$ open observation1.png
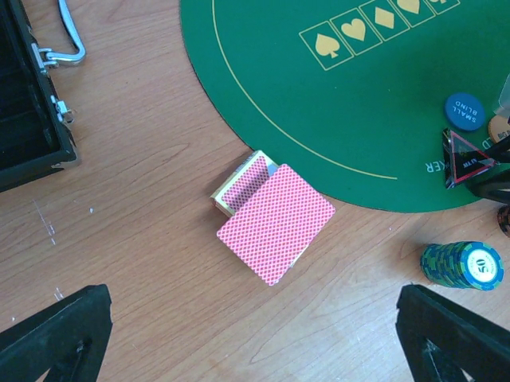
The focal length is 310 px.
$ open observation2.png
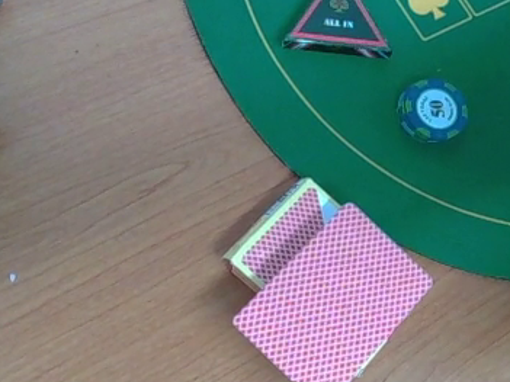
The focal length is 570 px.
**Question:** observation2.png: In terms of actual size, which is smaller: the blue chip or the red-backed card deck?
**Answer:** the blue chip

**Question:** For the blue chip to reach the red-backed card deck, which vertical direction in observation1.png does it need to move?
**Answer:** down

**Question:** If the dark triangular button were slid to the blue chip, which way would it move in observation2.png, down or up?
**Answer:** down

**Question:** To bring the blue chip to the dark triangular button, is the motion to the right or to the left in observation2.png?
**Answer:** left

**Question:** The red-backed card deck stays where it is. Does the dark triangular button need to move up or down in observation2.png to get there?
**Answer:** down

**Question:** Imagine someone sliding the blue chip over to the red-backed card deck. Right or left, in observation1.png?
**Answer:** left

